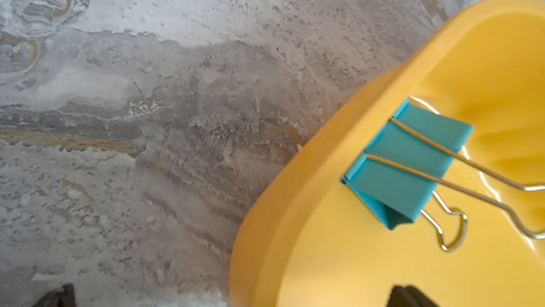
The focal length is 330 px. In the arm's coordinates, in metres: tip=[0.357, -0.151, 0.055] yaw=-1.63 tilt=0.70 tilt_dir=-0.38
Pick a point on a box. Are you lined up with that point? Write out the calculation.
Box: at (358, 293)
Going straight down, the gripper lands at: (234, 295)
Offset right in the picture ≈ 0.066 m
Offset up in the picture ≈ -0.016 m
Picture right, in the arm's axes = (cos(yaw), sin(yaw)) = (cos(-1.63), sin(-1.63)) = (-0.059, -0.998)
Picture up, in the arm's axes = (-sin(yaw), cos(yaw)) = (0.998, -0.059)
Move = offset right · picture right + offset up · picture up = 0.066 · (-0.059, -0.998) + (-0.016) · (0.998, -0.059) = (-0.020, -0.065) m
Target = tip + move = (0.357, -0.151) + (-0.020, -0.065) = (0.337, -0.216) m
Length of the move = √((-0.020)² + (-0.065)²) = 0.068 m
Lined up (within 0.02 m)? 0.068 ≥ 0.02, so no
